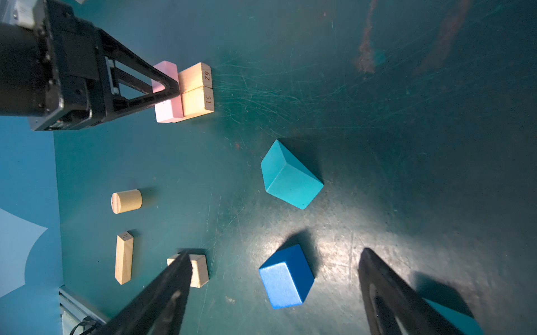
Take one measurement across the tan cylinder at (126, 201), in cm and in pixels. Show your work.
Real size ≈ 2.9 cm
Opposite edges: (124, 191), (128, 210)
Apparent size = √((128 − 124)² + (210 − 191)²) = 19 px
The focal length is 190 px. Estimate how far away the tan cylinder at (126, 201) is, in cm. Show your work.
Depth = focal length × real size / apparent size = 190 × 2.9 / 19 = 29.0 cm
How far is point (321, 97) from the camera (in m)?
0.156
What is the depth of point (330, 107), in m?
0.153
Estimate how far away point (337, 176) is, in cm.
15.1
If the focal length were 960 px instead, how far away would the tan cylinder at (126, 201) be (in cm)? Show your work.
Depth = focal length × real size / apparent size = 960 × 2.9 / 19 = 146.5 cm
